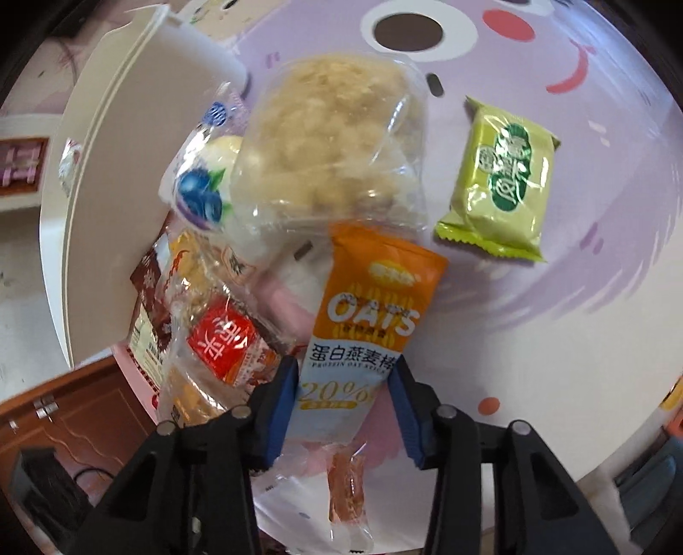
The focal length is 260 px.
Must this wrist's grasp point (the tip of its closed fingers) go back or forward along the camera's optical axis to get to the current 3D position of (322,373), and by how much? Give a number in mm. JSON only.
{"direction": "back", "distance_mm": 31}

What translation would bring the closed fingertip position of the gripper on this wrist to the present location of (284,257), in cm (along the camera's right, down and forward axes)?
(-3.1, -5.5, 0.2)

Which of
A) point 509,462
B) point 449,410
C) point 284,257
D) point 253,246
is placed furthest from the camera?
point 284,257

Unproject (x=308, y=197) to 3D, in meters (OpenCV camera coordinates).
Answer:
(-0.011, -0.032, 0.082)

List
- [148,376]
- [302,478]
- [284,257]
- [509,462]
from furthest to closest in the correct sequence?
1. [148,376]
2. [302,478]
3. [284,257]
4. [509,462]

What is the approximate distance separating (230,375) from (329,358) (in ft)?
0.20

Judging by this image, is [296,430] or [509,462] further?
[296,430]

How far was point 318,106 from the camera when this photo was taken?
0.07m

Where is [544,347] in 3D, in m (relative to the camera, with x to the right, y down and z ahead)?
(0.099, 0.026, 0.098)

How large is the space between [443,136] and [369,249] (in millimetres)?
70

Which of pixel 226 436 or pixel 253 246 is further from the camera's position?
pixel 253 246

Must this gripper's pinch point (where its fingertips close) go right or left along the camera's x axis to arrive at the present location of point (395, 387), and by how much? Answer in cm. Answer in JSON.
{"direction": "right", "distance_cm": 2.0}

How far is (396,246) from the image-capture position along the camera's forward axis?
80 mm

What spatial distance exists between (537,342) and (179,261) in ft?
0.66

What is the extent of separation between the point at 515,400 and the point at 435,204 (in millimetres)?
108

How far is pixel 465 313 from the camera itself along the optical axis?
10.9cm

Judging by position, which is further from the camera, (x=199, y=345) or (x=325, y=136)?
(x=199, y=345)

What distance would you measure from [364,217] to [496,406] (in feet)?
0.38

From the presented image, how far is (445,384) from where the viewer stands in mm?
118

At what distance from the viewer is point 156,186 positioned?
12.4 cm

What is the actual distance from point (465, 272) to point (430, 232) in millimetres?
23

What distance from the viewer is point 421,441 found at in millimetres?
66

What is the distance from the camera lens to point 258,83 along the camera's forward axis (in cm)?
11.7

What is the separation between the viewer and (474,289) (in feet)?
0.35

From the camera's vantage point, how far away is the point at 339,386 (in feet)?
0.33

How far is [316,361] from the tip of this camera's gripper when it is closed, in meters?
0.04

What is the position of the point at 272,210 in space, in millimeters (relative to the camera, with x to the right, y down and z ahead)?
(-25, -30, 87)
